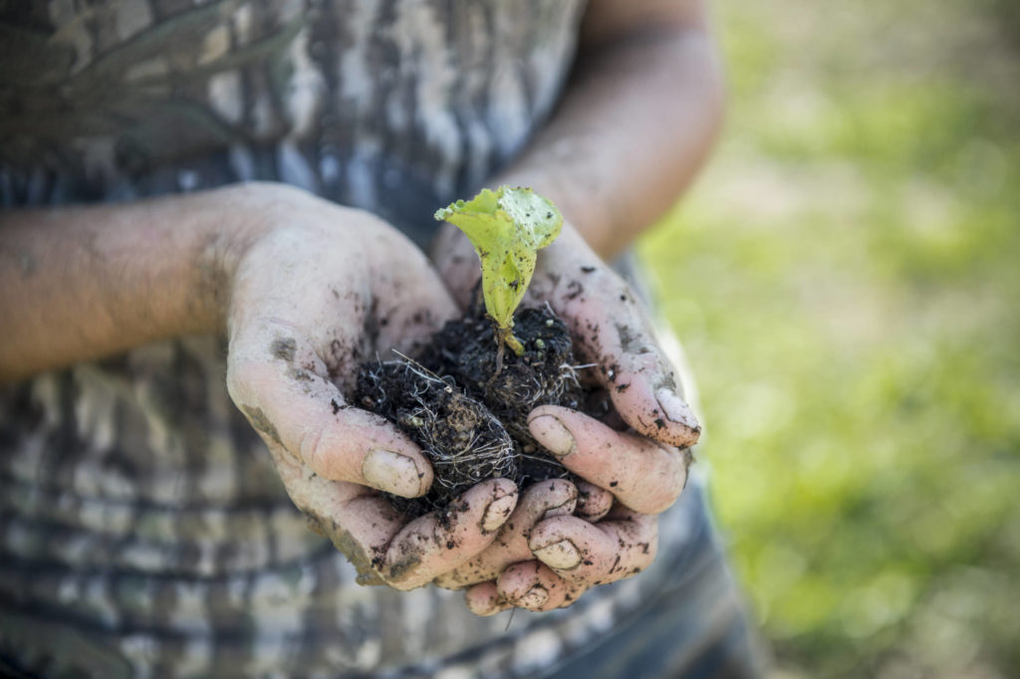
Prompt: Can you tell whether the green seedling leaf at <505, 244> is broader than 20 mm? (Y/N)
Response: Y

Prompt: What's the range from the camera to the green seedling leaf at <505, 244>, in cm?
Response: It's about 37.3 cm away.

